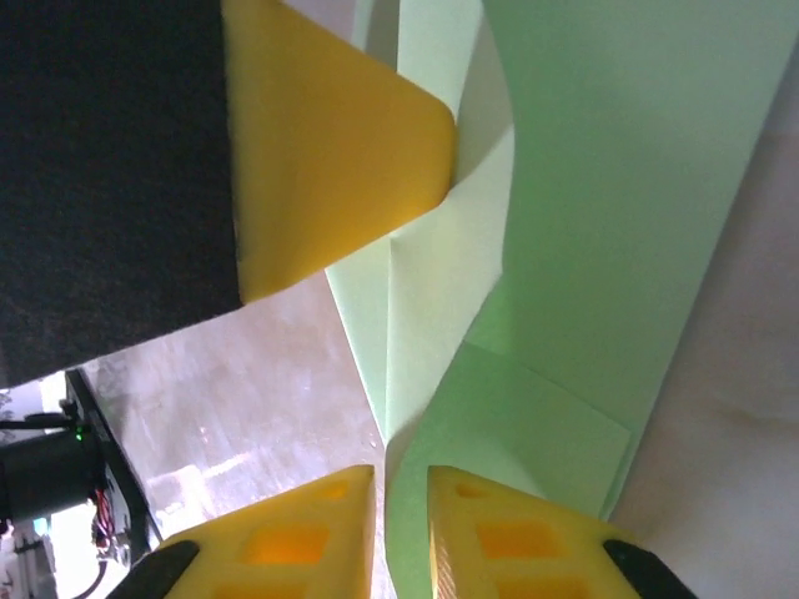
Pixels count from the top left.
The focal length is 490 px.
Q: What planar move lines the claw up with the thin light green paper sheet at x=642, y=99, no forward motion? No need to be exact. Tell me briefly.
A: Shift it 4 cm right and 7 cm up.
